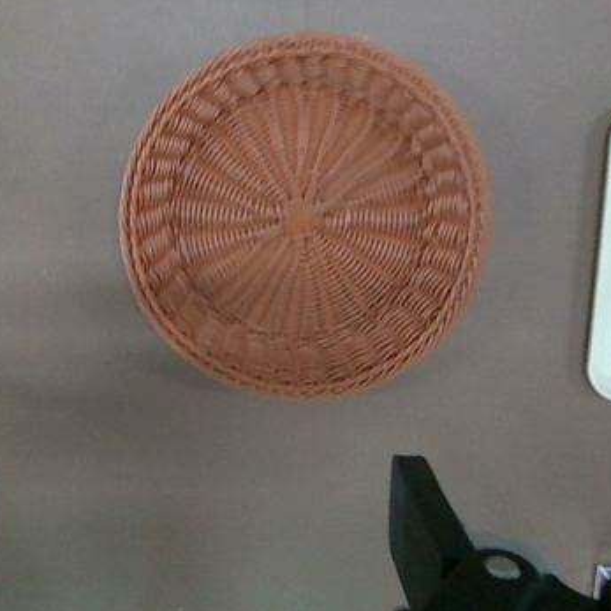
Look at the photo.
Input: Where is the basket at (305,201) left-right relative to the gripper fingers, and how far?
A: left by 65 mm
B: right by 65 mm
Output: B: right by 65 mm
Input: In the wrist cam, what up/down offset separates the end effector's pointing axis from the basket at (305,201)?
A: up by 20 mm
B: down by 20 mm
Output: A: up by 20 mm
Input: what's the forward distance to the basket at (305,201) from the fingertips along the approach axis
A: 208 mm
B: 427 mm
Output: B: 427 mm
